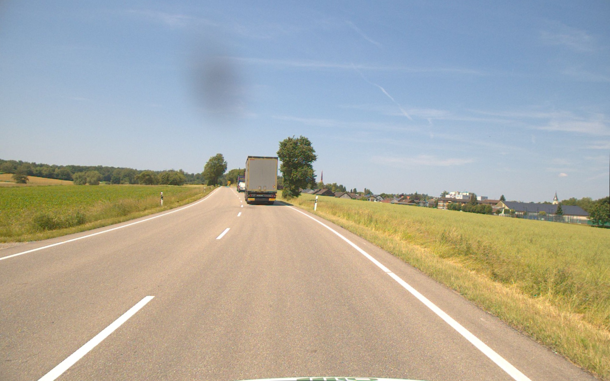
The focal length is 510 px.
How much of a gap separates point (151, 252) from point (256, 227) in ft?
25.6

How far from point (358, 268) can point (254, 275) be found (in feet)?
7.01

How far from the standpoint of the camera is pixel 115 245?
13.3 meters

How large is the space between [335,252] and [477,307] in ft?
19.5

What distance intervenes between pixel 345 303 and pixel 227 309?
1583 mm

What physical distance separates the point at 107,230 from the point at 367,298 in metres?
12.7

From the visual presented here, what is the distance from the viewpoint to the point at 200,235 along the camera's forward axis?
1621 cm

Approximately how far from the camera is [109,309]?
6423 mm

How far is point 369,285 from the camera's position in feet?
27.0

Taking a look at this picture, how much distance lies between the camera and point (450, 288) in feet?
26.6

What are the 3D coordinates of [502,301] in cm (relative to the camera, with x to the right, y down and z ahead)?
(264, 149, 703)

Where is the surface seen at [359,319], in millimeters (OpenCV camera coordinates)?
(590, 1502, 6098)

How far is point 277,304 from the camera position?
6.73 meters

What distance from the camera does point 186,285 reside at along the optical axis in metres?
8.10

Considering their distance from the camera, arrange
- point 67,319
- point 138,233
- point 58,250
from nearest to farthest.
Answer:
point 67,319, point 58,250, point 138,233

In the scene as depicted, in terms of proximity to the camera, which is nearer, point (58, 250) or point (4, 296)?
point (4, 296)

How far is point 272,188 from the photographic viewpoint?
1694 inches

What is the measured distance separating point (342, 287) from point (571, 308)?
3.65 m

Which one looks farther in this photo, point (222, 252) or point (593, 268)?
point (593, 268)

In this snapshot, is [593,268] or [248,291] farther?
[593,268]

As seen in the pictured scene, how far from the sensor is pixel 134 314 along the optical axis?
6.52 meters

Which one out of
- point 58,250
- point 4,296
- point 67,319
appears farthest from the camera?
point 58,250

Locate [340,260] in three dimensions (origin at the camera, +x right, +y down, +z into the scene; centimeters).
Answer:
(64, 150, 1104)
